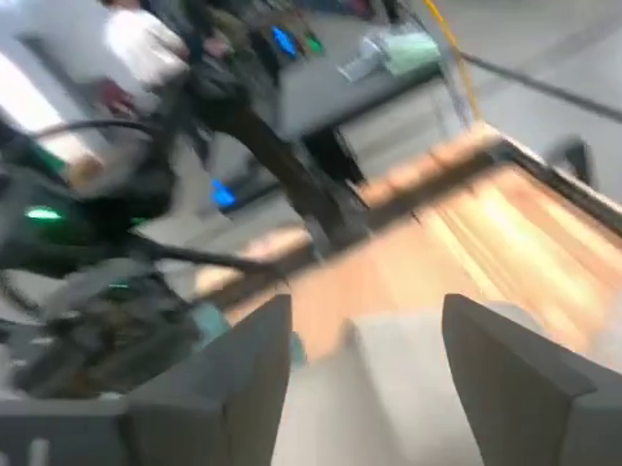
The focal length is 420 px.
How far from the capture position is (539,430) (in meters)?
0.07

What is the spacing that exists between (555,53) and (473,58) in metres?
0.70

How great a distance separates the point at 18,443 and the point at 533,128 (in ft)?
8.88

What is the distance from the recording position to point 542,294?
0.55 meters

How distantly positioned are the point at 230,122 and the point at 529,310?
1.580 feet

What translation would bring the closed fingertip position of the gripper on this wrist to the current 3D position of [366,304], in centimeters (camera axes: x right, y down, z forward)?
(4.9, 6.5, 38.2)

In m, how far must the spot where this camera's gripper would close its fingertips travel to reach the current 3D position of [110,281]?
0.19

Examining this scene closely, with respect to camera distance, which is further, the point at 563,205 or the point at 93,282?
the point at 563,205

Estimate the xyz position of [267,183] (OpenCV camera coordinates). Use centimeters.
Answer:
(-11.3, -13.2, 112.2)

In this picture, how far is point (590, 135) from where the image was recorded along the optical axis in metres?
2.06

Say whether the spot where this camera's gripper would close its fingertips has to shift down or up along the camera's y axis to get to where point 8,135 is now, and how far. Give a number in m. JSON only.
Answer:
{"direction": "up", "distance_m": 0.165}

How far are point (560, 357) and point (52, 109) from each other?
6620mm

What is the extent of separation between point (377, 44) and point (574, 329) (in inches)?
35.39

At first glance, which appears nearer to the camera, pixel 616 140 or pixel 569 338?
pixel 569 338

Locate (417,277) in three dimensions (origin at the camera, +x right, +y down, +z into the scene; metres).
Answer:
(0.125, 0.052, 0.484)

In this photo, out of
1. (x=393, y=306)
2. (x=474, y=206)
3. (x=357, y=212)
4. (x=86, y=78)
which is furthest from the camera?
(x=86, y=78)

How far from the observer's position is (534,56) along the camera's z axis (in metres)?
2.93

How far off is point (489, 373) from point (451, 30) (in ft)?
15.41

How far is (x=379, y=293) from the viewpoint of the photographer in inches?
19.49

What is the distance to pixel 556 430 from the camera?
0.06 metres

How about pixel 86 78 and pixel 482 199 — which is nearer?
pixel 482 199

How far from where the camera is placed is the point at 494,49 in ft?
10.90

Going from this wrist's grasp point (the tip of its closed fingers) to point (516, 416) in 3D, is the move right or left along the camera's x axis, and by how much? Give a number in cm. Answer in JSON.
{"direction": "right", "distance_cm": 2.0}

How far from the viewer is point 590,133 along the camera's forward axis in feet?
6.75

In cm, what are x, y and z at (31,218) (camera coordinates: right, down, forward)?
(-18.3, -1.0, 28.4)

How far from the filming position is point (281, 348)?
8.8 cm

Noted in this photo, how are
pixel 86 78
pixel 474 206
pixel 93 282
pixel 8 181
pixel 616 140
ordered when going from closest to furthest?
pixel 93 282 < pixel 8 181 < pixel 474 206 < pixel 616 140 < pixel 86 78
